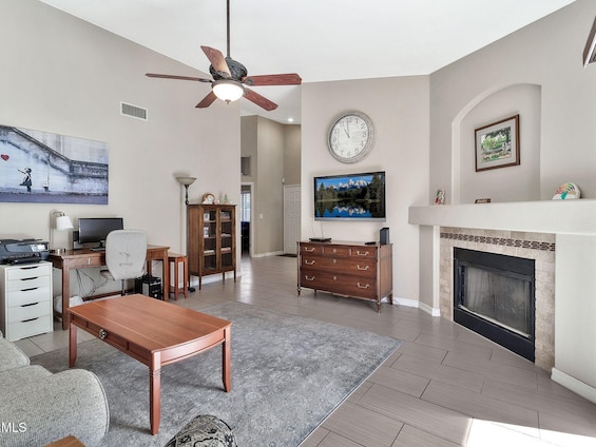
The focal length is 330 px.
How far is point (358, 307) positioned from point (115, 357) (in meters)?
2.83

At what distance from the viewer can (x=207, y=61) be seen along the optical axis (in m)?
4.70

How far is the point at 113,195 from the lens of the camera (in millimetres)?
4298

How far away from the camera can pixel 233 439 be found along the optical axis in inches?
33.2

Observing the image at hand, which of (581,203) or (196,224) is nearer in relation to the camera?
(581,203)

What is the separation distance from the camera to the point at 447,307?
12.6 feet

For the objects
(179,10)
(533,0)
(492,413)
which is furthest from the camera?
(179,10)

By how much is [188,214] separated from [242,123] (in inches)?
175

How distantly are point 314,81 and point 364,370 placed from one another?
13.2 feet

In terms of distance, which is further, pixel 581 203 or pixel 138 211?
pixel 138 211

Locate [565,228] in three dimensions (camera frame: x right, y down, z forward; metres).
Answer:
(1.77, 0.03, 2.22)

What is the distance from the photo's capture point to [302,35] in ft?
12.0

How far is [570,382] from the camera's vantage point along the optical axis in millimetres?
2342

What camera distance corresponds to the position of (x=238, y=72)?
8.76 ft

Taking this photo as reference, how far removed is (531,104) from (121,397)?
13.2 ft

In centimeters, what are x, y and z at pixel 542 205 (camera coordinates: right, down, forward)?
(174, -13, 239)

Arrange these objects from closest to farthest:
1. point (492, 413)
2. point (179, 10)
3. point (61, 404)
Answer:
point (61, 404)
point (492, 413)
point (179, 10)

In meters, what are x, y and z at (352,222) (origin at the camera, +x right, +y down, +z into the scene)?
(0.79, -0.01, 4.77)

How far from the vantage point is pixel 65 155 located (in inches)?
149

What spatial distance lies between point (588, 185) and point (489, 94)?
4.97ft

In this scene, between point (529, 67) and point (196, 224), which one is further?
point (196, 224)

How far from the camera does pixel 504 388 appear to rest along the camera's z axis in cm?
236

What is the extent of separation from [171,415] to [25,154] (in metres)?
3.28
